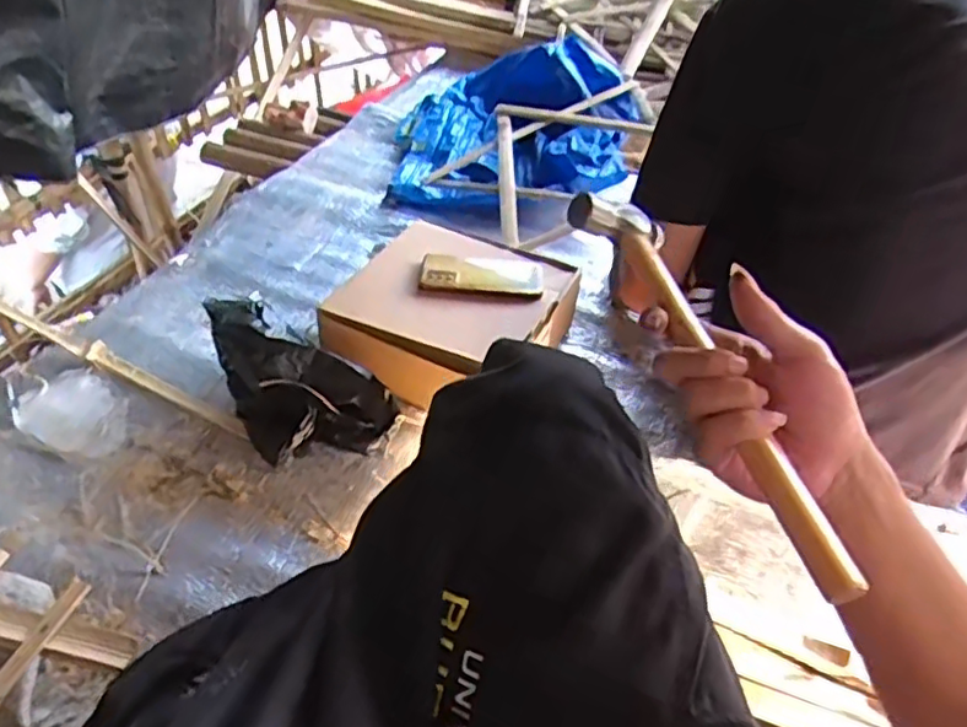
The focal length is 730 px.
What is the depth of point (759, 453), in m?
0.40
